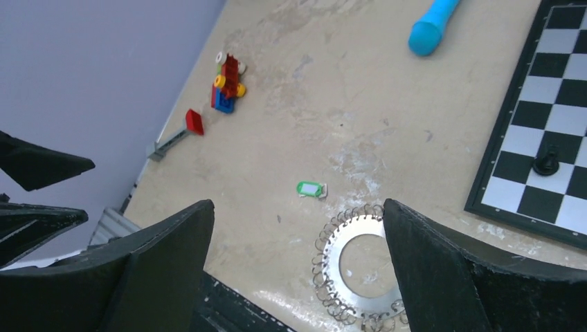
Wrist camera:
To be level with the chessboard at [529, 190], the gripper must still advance 13.3 centimeters.
